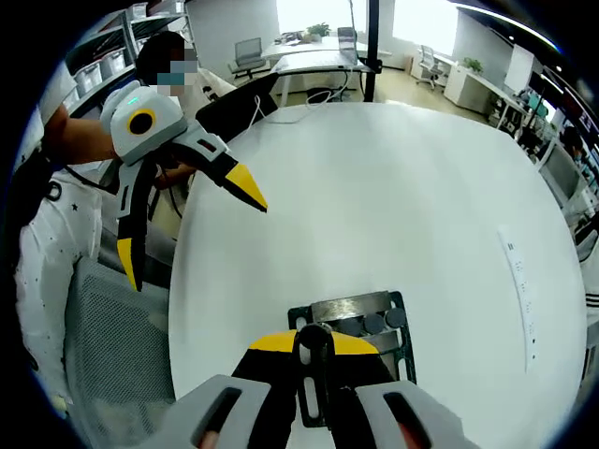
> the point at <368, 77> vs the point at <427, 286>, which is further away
point at <368, 77>
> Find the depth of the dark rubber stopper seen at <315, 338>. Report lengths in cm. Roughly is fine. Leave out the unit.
12
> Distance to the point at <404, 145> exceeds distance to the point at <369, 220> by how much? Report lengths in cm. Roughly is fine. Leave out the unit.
8
